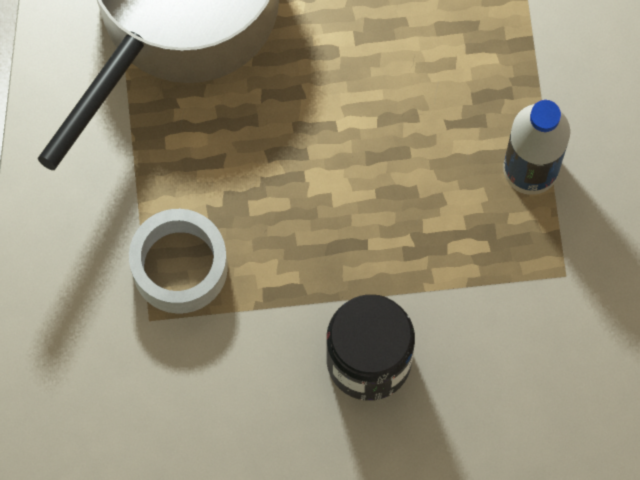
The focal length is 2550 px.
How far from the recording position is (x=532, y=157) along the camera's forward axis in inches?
101.74

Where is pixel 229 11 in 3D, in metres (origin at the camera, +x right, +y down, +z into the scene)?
(-0.098, -0.247, 2.760)

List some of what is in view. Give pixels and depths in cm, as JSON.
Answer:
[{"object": "bottle", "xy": [536, 147], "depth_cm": 257.1}]

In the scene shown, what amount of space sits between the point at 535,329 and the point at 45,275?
0.52 m

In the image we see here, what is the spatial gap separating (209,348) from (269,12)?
0.36m

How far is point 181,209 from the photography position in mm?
2657

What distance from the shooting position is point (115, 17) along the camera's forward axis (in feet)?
9.05

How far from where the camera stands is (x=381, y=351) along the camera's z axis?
2.54 m

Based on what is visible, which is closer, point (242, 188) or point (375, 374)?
point (375, 374)

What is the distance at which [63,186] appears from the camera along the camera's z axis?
2.71 m

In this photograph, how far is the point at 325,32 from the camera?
2758mm

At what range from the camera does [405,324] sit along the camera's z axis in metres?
2.55

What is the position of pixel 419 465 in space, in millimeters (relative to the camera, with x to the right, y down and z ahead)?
(103, 233, 2635)

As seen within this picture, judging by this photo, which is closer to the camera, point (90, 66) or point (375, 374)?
point (375, 374)

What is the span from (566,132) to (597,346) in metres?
0.24

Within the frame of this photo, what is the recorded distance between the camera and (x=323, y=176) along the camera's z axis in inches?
106.92

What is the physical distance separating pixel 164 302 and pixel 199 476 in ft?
0.60
